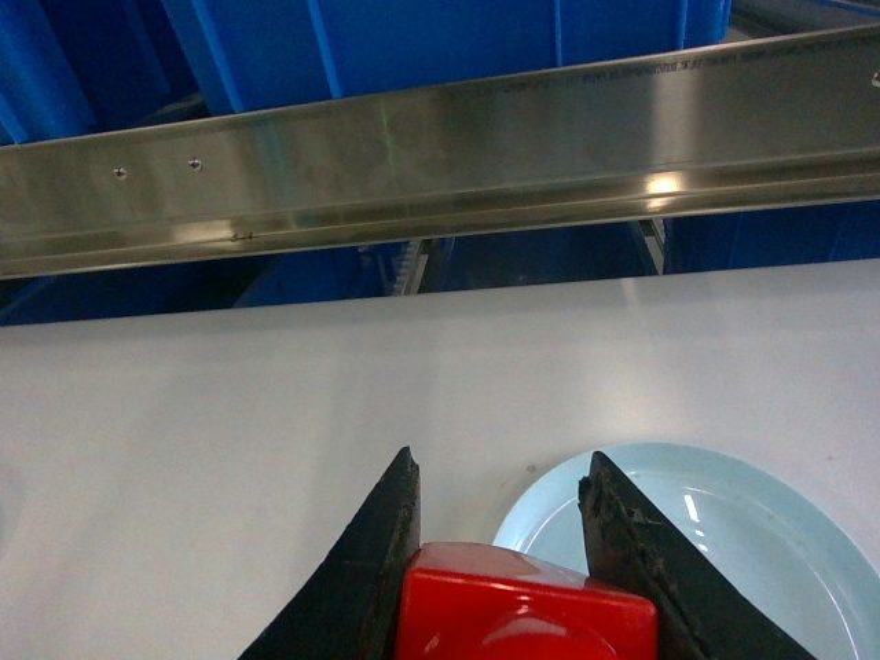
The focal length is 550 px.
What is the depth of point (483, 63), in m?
0.318
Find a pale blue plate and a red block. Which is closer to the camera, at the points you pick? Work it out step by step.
Pale blue plate: at (743, 538), depth ≈ 28.2 cm
Red block: at (530, 611), depth ≈ 6.8 cm
Depths: 6.8 < 28.2
Closer: red block
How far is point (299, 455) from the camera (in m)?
0.376
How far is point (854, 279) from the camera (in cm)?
40.6
